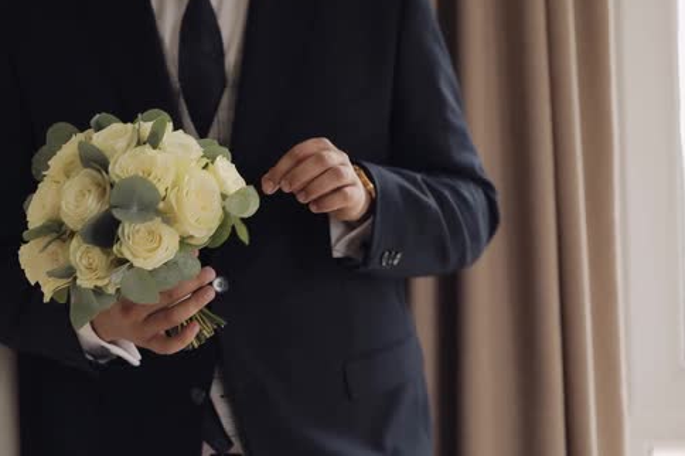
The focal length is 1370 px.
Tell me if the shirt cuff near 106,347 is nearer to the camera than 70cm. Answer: No
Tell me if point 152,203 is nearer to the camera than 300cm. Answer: Yes
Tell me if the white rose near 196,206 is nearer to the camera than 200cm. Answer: Yes
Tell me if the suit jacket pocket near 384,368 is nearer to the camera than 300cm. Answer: Yes
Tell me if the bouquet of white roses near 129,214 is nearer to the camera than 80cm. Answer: No
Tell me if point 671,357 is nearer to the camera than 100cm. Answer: No
